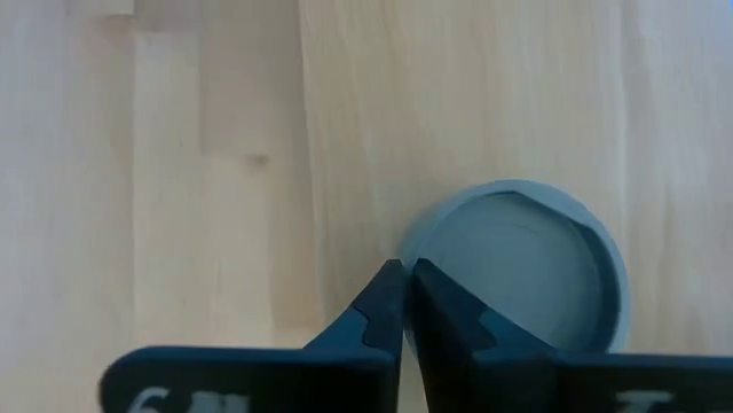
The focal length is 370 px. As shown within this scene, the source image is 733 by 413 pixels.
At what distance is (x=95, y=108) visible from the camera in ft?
0.90

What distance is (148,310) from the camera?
260 millimetres

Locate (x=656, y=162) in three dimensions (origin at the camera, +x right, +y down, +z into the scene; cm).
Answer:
(12.0, -2.0, 15.3)

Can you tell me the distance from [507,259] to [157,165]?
26.0cm

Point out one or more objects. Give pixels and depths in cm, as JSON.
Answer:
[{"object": "blue can", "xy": [521, 270], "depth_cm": 11.5}]

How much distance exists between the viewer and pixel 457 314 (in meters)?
0.07

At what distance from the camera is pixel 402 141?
0.466 feet

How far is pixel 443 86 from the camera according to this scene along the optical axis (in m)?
0.15

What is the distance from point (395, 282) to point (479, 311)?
0.069ft

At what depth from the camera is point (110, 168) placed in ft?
0.88

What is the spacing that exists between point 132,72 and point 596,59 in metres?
0.31

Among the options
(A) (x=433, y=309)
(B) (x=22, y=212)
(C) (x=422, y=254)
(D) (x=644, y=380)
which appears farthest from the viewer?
(B) (x=22, y=212)

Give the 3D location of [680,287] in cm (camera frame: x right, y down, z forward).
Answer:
(12.5, 3.1, 14.8)

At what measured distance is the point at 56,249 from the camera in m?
0.26

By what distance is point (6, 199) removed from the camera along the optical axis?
25.8 centimetres

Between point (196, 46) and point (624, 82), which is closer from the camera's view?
point (624, 82)

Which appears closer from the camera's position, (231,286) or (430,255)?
(430,255)

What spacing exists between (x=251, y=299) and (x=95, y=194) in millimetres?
136
